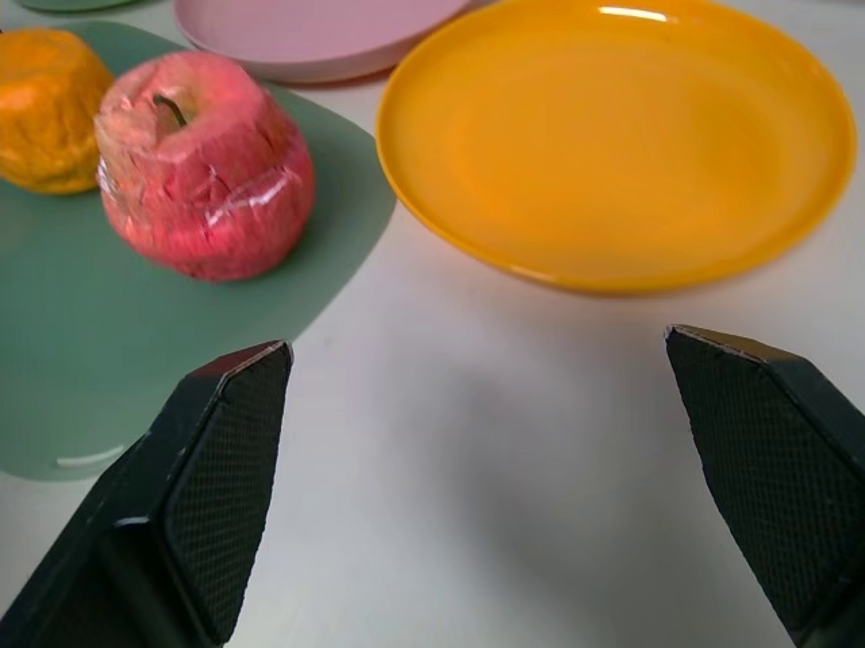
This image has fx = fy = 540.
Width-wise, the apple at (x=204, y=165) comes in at 7.1cm.
